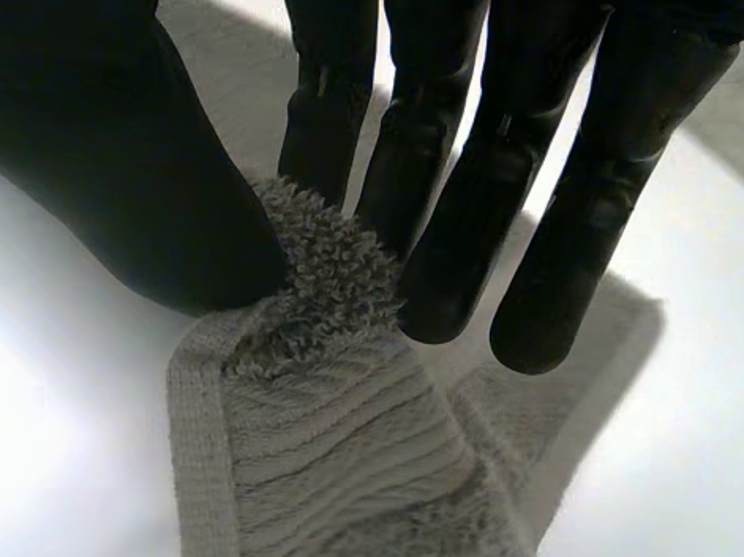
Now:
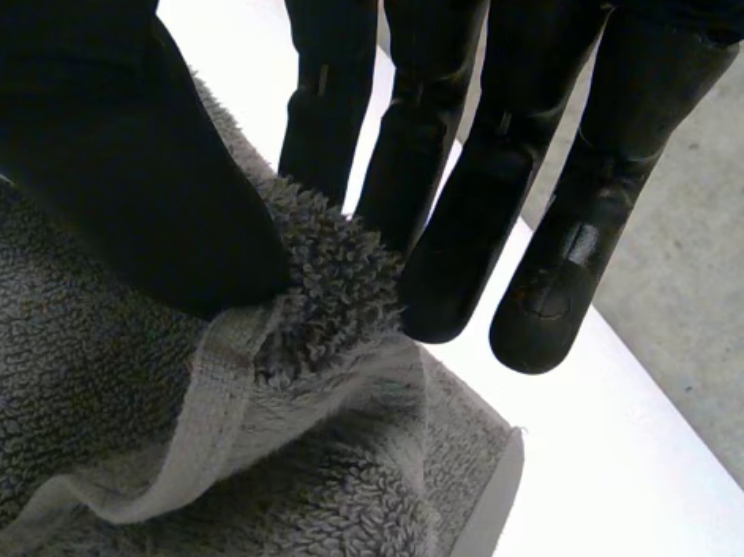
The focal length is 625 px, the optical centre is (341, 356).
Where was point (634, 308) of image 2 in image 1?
out of view
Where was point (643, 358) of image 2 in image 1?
out of view
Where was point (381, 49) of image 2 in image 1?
hidden
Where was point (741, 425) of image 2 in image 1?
out of view
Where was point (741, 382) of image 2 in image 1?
out of view
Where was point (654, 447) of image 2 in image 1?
out of view
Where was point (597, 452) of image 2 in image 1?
out of view
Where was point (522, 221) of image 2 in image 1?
[678, 135]
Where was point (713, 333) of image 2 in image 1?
out of view
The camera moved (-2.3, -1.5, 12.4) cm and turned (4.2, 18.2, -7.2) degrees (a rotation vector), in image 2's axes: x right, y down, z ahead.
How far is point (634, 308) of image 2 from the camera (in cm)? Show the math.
Match in image 1: out of view, so can't triangulate
Depth by eye: about 54.9 cm
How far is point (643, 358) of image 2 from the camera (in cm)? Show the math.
Match in image 1: out of view, so can't triangulate
Depth by eye: about 55.5 cm
